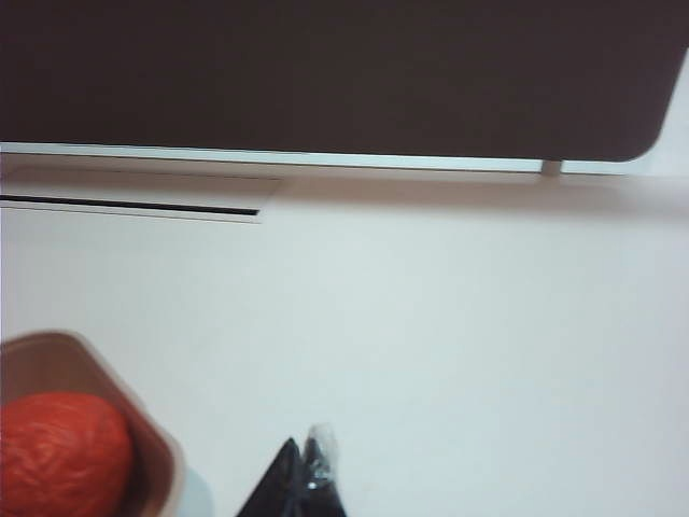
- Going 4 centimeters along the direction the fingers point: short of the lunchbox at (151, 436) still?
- Yes
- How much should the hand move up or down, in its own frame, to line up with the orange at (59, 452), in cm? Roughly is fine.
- Down by 10 centimeters
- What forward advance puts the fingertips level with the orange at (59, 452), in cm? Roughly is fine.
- 7 centimeters
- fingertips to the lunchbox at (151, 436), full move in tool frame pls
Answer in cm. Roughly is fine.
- Left by 9 centimeters, down by 12 centimeters, forward by 10 centimeters
